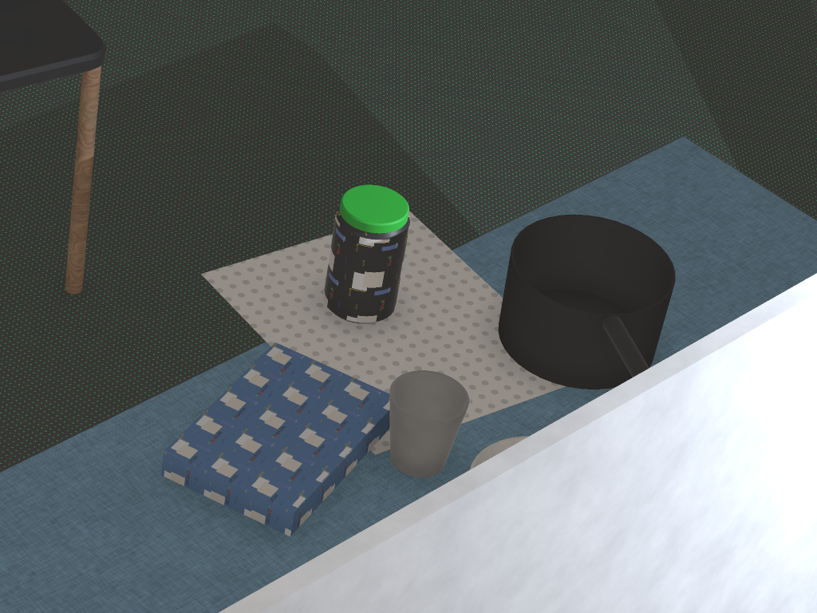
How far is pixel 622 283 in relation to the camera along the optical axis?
11.155 feet

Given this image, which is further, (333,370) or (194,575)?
(333,370)

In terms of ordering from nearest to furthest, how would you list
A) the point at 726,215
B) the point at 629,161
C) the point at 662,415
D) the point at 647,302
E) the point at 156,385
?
the point at 662,415, the point at 647,302, the point at 726,215, the point at 156,385, the point at 629,161

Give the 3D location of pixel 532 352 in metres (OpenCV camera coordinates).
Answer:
(0.148, 0.055, 3.272)

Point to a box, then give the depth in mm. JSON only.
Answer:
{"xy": [279, 438], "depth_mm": 3071}

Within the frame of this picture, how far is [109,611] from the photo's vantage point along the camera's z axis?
2870mm

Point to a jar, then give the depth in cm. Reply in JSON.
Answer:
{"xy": [367, 254], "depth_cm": 324.9}

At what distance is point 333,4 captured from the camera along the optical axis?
17.202 feet

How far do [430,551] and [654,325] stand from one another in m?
0.996

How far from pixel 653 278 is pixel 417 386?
39.4cm

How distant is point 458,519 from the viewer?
7.643 feet

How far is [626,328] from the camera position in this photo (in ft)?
10.598

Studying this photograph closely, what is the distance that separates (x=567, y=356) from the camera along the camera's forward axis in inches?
127.99

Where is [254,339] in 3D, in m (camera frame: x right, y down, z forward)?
(-0.246, 0.053, 4.393)

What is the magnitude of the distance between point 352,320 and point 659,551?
2.448ft

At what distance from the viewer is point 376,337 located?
3.303 m

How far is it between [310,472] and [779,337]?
25.31 inches

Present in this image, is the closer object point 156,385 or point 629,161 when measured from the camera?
point 156,385

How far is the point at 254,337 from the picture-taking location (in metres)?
4.398
